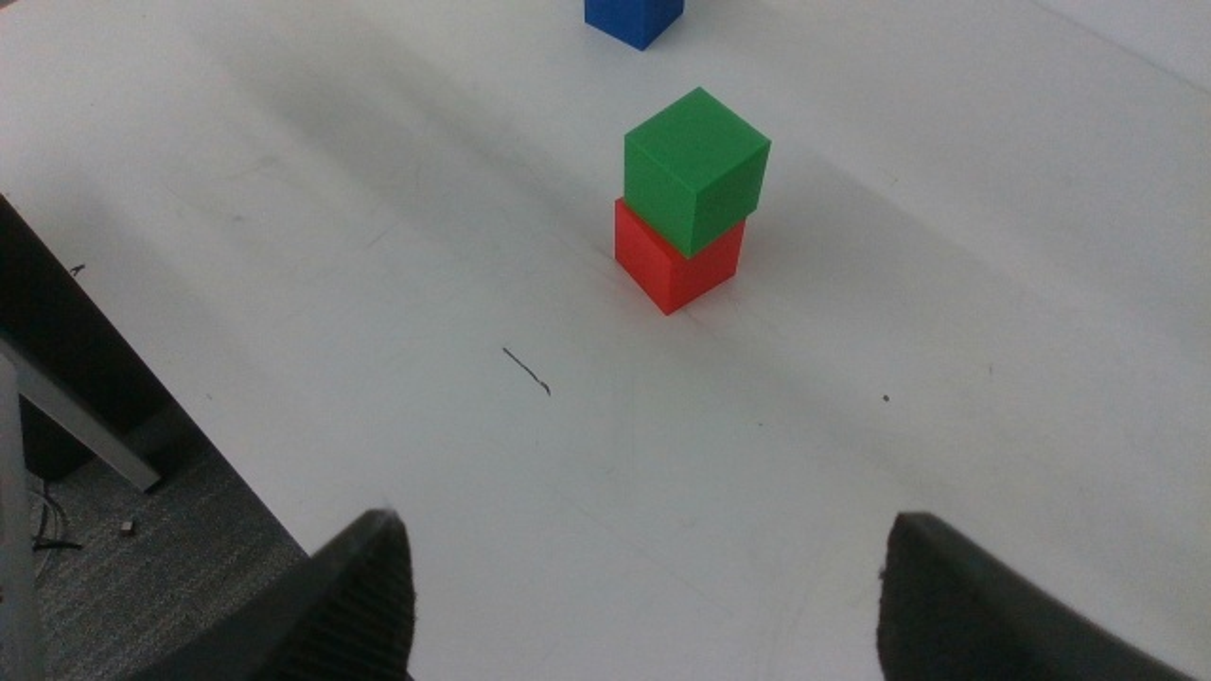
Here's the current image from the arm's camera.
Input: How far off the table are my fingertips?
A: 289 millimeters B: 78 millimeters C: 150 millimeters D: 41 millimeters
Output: A
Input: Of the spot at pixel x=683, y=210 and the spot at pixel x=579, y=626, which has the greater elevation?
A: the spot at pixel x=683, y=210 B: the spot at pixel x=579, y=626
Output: A
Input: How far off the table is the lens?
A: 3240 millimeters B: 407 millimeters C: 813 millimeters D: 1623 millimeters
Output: B
